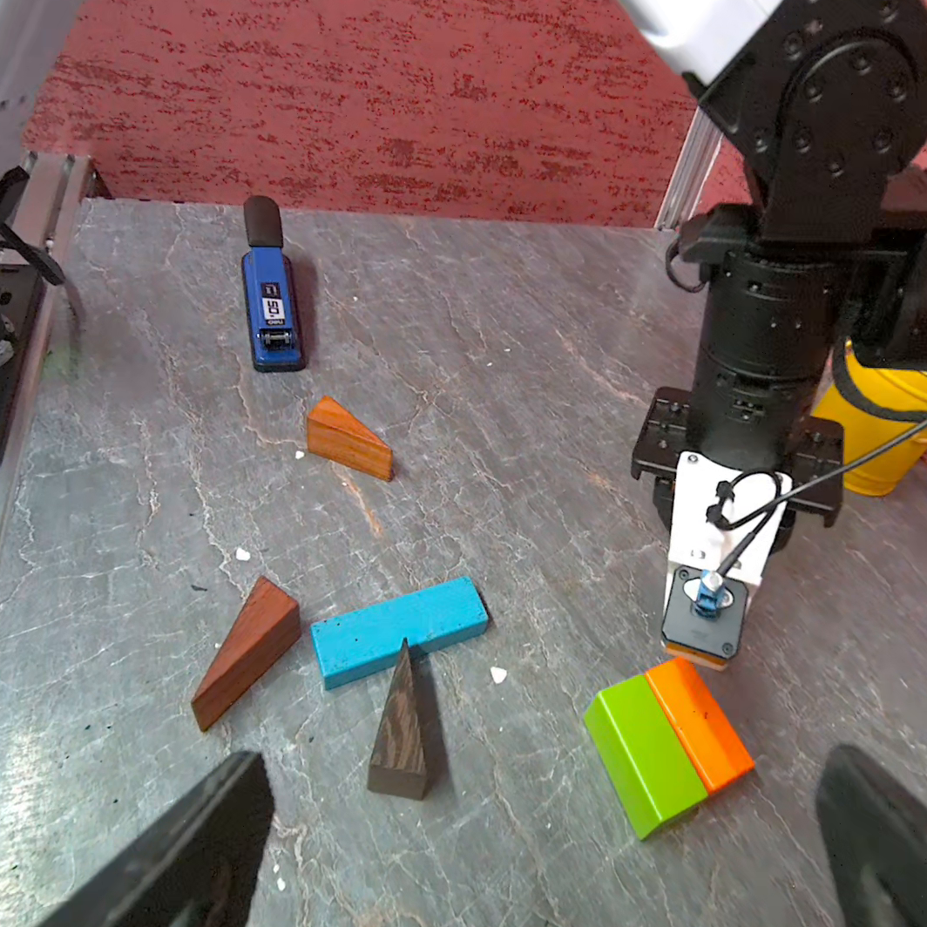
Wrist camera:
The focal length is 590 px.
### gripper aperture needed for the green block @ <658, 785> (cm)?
3.8 cm

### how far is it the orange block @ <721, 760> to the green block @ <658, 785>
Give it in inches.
1.5 in

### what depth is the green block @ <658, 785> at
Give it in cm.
27.4 cm

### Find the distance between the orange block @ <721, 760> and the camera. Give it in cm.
28.8 cm

